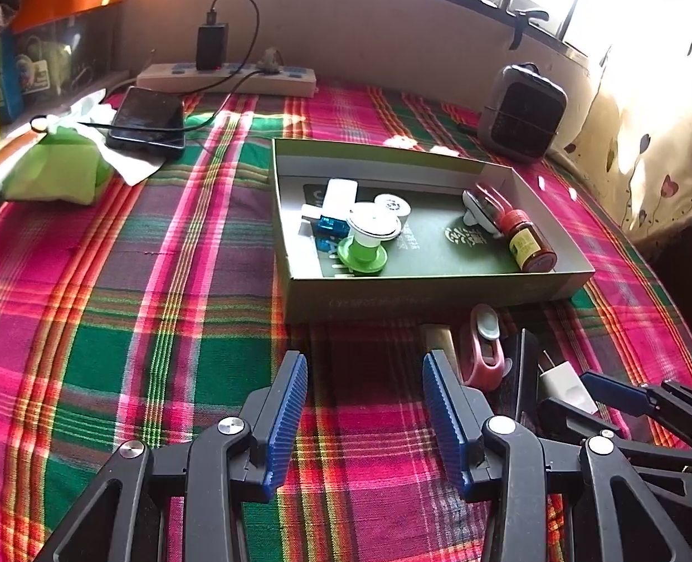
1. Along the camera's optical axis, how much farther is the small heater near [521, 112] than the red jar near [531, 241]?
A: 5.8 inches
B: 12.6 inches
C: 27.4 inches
A
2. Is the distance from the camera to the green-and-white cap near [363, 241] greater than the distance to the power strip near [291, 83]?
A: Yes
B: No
B
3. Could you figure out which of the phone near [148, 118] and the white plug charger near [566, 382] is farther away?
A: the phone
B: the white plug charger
A
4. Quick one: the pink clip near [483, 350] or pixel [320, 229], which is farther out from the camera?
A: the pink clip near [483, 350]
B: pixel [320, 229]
B
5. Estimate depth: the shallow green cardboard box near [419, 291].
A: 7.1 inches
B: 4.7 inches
A
